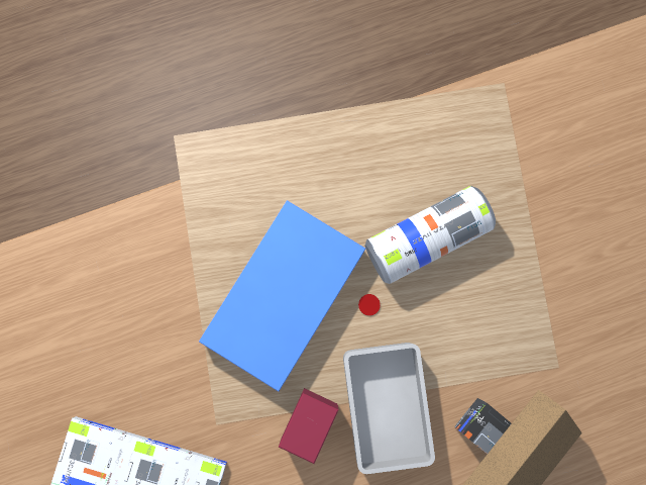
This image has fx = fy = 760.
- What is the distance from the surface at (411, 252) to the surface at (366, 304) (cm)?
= 8
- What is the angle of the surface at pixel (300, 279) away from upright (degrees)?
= 90
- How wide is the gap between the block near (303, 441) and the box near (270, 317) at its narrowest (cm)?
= 2
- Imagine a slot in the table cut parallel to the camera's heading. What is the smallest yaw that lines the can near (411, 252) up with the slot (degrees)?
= 61
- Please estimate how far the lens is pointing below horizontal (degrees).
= 84
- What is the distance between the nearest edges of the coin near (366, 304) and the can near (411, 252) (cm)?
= 2
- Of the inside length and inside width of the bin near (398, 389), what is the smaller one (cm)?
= 7
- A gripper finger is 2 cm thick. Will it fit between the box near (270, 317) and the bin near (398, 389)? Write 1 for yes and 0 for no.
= 1
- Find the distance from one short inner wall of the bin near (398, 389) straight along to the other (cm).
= 12
